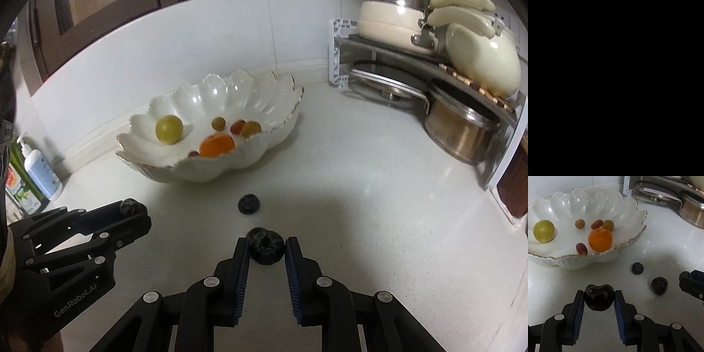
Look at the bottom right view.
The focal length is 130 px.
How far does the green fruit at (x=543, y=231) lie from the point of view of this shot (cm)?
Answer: 21.4
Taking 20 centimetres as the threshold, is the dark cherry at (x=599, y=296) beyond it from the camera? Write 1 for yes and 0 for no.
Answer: 0
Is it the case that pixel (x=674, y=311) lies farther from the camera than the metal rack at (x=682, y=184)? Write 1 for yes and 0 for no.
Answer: 0
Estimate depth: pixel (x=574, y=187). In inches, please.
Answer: 13.3
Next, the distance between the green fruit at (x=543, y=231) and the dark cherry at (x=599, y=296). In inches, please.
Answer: 7.4
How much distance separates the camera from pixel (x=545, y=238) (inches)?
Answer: 8.8
